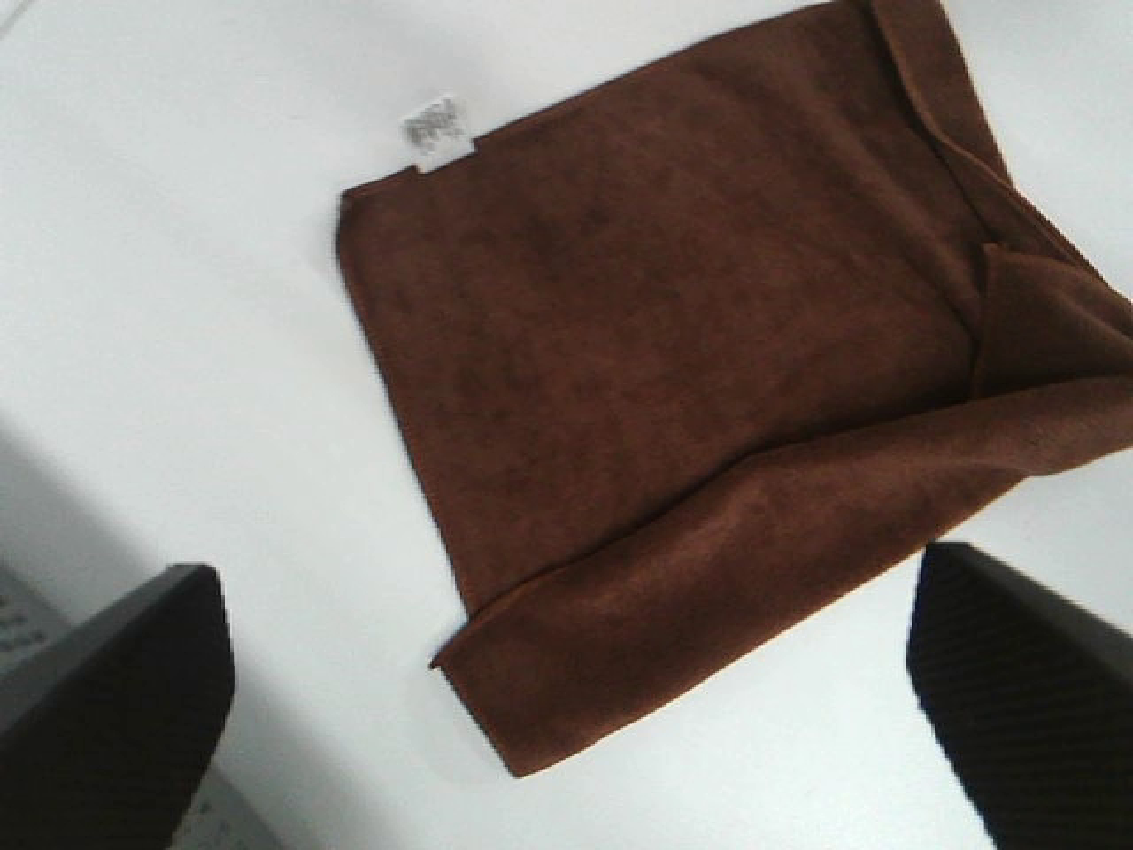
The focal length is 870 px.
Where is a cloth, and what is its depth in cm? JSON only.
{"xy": [737, 319], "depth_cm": 37.3}
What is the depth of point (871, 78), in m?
0.376
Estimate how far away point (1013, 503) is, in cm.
37.0
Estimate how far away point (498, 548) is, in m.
0.371
